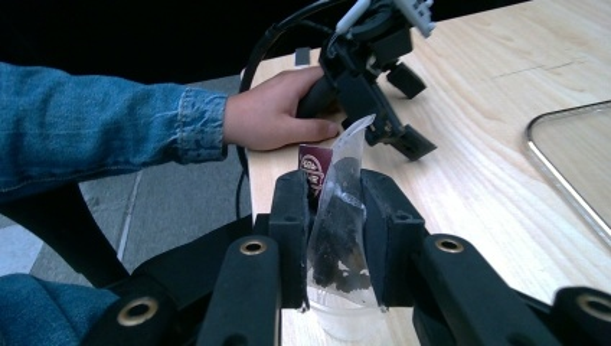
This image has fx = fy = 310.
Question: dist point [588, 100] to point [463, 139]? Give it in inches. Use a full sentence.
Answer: The direct distance between point [588, 100] and point [463, 139] works out to 5.4 in.

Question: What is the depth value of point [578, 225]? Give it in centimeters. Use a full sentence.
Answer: Along the camera's viewing axis, point [578, 225] is 23.1 cm out.

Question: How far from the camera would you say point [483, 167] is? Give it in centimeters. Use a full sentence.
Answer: The z-distance from the camera to point [483, 167] is 27.8 cm.

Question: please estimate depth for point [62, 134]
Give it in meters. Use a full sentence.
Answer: Point [62, 134] appears at a camera distance of 0.262 m.

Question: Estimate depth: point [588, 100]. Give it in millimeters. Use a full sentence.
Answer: In this image, the depth of point [588, 100] is roughly 313 mm.

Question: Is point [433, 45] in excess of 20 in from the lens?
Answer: no

